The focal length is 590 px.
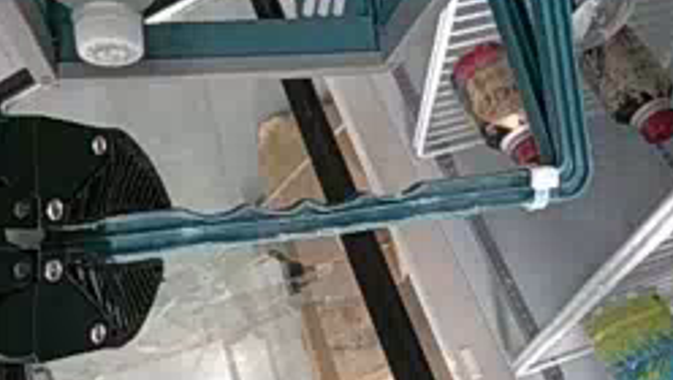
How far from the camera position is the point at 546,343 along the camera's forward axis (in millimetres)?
491

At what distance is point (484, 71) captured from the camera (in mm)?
579

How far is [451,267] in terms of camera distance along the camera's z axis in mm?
701

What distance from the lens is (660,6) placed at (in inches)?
25.57

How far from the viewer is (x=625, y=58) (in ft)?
1.99

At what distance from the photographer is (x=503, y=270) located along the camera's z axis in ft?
2.26

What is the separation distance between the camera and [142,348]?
828 millimetres

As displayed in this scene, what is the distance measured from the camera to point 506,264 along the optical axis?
696 millimetres

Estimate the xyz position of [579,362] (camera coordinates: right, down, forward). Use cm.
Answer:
(26.6, 18.9, 62.2)

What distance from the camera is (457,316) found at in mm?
664

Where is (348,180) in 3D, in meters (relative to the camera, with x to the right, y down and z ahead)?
(0.017, -0.011, 0.792)
